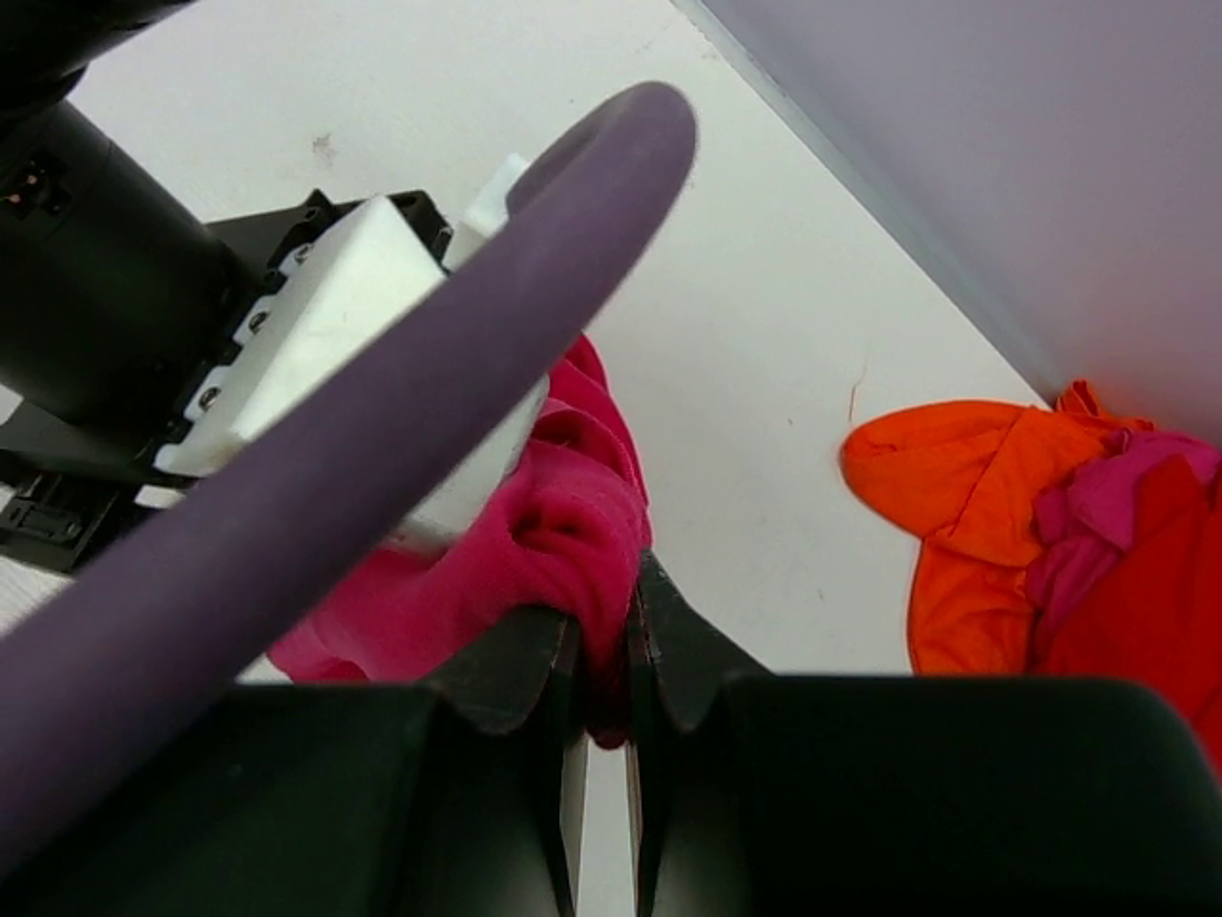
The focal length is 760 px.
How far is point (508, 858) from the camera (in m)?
0.061
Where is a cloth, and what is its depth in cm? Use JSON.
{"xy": [957, 472], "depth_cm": 54.3}
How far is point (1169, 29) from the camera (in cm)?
37.3
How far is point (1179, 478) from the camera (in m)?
0.487
